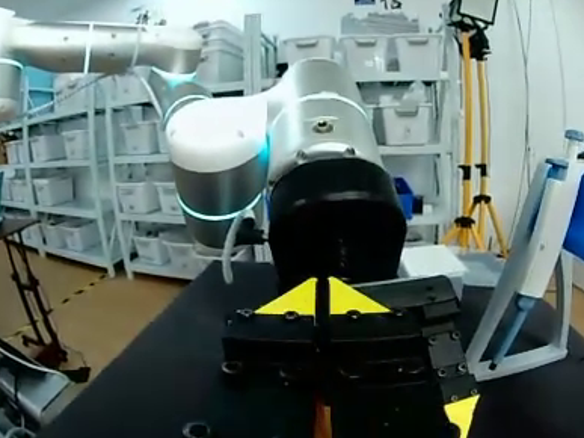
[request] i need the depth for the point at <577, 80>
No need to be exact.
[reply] 1.7 m
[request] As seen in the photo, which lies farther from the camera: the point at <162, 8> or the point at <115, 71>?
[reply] the point at <162, 8>
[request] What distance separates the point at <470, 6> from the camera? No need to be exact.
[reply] 1.1 m
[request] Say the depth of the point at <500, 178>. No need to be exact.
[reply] 2.1 m
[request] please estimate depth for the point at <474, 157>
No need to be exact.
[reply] 2.0 m
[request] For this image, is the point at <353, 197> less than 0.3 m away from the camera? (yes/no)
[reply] yes
